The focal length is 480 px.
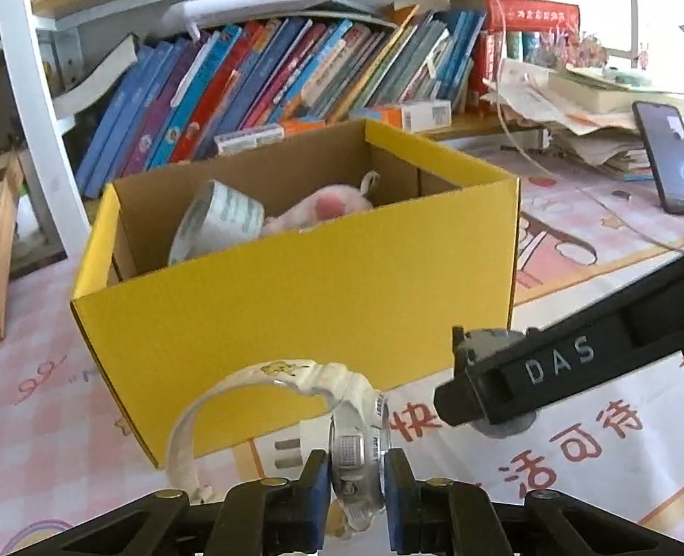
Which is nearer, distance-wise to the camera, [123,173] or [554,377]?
[554,377]

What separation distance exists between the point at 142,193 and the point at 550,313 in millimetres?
344

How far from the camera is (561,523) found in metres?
0.072

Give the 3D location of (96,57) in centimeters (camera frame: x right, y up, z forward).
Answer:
(-41.8, 39.2, 69.5)

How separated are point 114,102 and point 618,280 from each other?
63.4 cm

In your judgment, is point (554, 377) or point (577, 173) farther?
point (577, 173)

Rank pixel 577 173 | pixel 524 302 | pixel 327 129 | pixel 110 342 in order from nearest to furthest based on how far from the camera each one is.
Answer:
pixel 110 342, pixel 524 302, pixel 327 129, pixel 577 173

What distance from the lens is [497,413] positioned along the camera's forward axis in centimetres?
12.8

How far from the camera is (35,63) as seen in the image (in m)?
0.442

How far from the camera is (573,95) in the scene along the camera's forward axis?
595mm

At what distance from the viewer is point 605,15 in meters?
0.730

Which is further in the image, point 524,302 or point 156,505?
point 524,302

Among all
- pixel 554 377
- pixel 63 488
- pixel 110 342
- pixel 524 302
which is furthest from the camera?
pixel 524 302

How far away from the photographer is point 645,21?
0.662 metres

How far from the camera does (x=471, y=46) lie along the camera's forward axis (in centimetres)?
70.8

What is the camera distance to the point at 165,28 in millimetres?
531

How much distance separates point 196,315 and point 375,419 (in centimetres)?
11.3

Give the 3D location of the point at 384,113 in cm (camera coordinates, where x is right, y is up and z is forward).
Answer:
(5.7, 23.2, 65.2)

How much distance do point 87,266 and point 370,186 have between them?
0.232m

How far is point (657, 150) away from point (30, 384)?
0.724 meters

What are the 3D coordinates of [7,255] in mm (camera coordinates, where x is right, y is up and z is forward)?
(-386, 39, 464)

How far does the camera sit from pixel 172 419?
0.242 meters

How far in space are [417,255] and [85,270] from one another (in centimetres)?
17.3
